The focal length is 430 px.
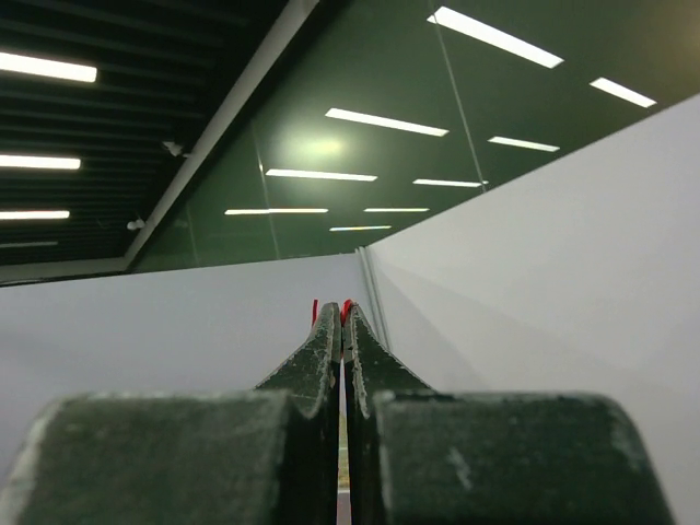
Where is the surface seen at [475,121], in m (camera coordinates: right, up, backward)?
(0.445, 0.495, -1.493)

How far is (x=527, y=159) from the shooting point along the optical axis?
136.4 cm

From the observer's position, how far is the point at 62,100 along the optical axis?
7.035ft

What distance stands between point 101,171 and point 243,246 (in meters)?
1.115

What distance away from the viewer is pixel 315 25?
2.096 metres

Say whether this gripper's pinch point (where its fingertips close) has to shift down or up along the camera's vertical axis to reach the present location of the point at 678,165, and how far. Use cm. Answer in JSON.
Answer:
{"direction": "up", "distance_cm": 17.6}

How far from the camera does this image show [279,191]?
249.6 centimetres

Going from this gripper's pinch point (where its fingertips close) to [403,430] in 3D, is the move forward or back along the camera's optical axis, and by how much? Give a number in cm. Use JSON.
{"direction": "back", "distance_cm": 11.7}

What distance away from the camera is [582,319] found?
82.8 cm

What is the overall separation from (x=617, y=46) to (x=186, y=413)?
1.447 metres

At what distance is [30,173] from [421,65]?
100.46 inches

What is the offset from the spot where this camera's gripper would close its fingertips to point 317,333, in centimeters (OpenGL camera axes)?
(-0.6, -0.1, 3.4)

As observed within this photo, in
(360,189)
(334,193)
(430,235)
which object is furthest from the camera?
(334,193)

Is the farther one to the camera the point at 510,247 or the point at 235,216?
the point at 235,216

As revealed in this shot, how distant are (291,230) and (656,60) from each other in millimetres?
1779

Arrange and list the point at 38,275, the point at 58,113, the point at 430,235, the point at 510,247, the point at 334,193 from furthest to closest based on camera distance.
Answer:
1. the point at 38,275
2. the point at 58,113
3. the point at 334,193
4. the point at 430,235
5. the point at 510,247

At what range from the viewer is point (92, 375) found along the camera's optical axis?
86.5 centimetres

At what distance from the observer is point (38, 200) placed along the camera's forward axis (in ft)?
9.913

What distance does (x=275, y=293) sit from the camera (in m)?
1.144

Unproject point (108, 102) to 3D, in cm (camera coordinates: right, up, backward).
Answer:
(-128.6, 86.5, -227.4)

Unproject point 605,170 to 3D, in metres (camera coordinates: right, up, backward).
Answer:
(0.472, 0.171, -0.776)

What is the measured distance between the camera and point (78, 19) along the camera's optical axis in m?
1.872

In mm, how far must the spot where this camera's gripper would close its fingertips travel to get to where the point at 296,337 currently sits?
1016

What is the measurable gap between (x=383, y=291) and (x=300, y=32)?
1448 millimetres

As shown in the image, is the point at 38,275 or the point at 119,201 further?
the point at 38,275

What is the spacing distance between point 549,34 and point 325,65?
43.50 inches

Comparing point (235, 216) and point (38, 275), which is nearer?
point (235, 216)
